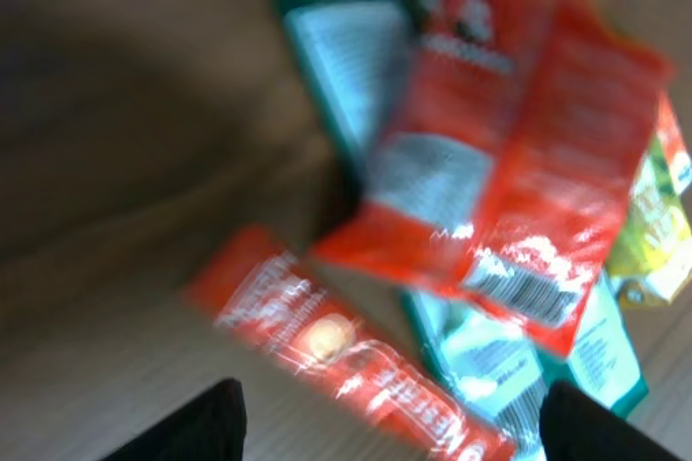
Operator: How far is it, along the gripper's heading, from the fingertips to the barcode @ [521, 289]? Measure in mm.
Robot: 69 mm
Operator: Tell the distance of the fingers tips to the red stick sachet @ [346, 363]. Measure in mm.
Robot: 75 mm
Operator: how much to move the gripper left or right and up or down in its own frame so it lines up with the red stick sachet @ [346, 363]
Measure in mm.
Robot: 16 mm left; 41 mm down
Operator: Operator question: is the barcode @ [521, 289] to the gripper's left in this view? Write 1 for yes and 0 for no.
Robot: 0
